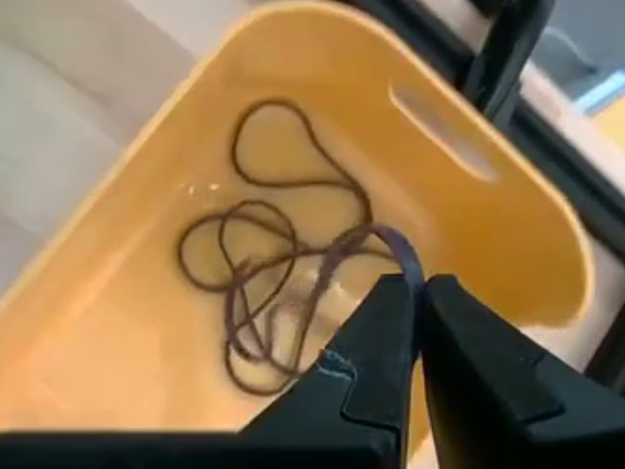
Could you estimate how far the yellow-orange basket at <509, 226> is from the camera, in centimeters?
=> Around 21.2cm.
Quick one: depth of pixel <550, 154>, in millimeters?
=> 257mm, roughly.
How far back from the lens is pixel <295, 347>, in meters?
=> Close to 0.252m.
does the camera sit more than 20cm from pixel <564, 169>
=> Yep
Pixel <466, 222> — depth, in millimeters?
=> Maybe 232mm.
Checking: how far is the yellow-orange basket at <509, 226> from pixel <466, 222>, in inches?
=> 0.9in or so.
